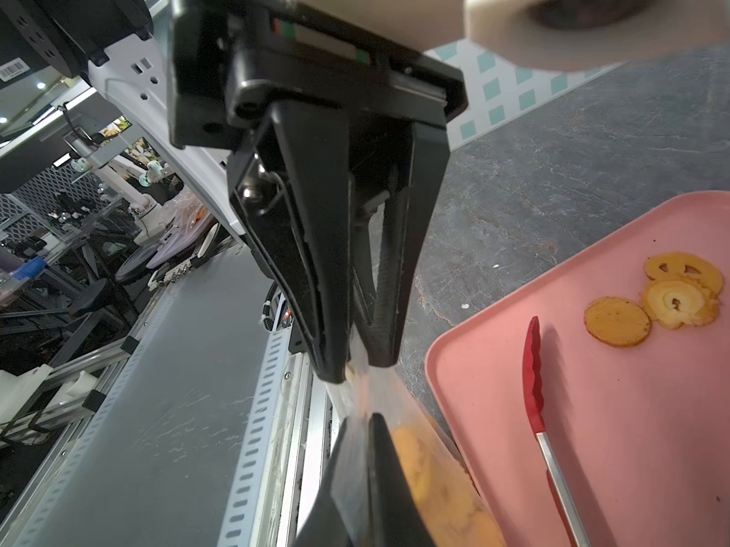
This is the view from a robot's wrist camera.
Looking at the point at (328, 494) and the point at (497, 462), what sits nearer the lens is the point at (328, 494).
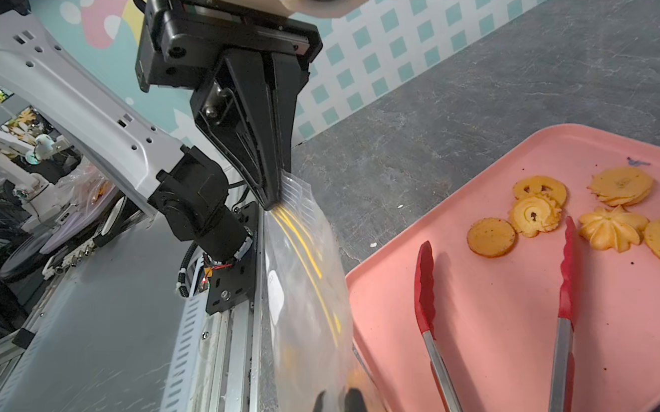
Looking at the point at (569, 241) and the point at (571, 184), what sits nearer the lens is the point at (569, 241).
